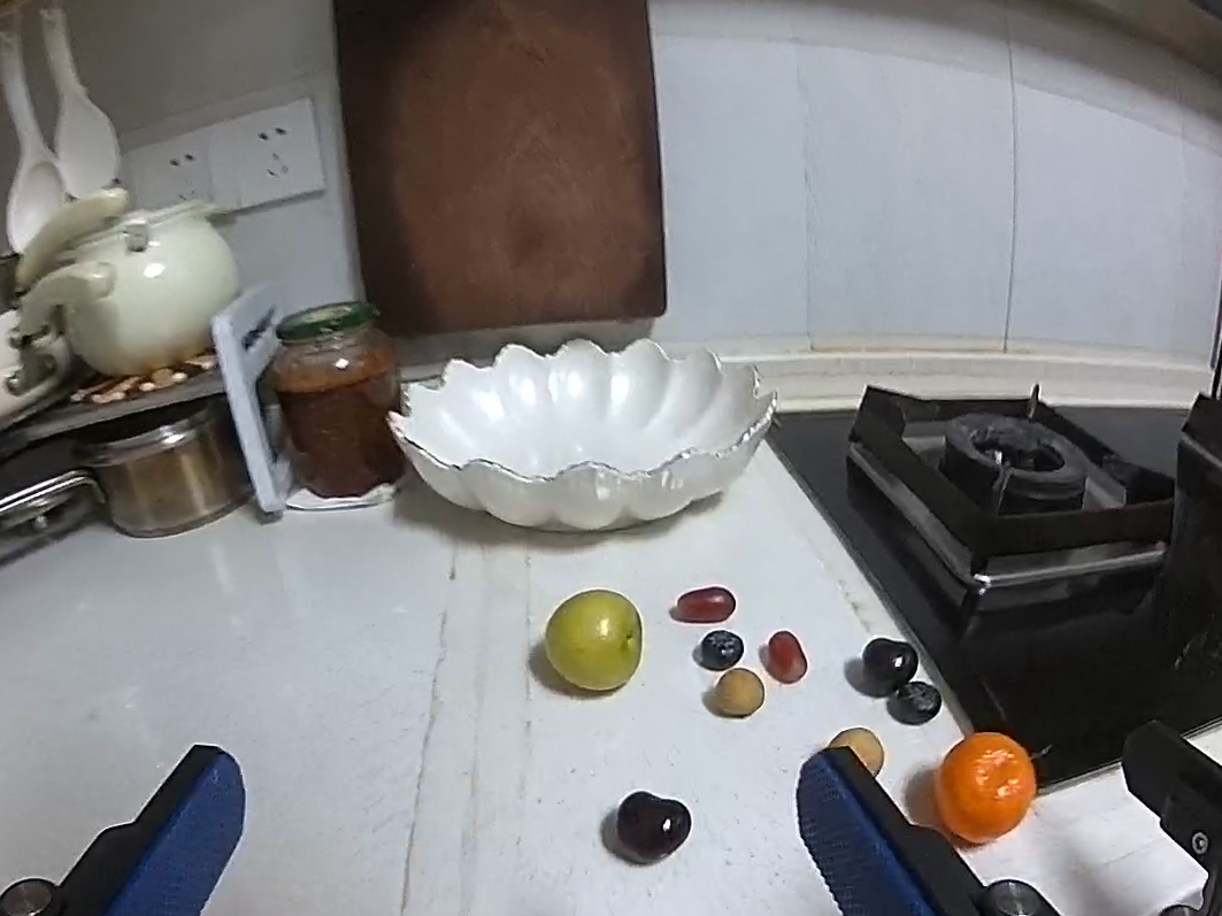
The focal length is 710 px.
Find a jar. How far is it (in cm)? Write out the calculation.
Pixel: (339, 366)
Edge pixels: (283, 418), (399, 382)
Apparent size = sqrt((399 - 283)^2 + (418 - 382)^2) = 121 px
Physical size: about 9.4 cm
Depth = focal length * physical size / apparent size = 710 * 9.4 / 121 = 55.2 cm
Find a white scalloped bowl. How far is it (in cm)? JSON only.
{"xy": [575, 439], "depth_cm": 59.3}
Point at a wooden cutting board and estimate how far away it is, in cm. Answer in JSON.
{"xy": [492, 70], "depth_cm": 48.8}
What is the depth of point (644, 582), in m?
0.419
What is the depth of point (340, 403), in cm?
50.8
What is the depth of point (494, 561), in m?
0.456
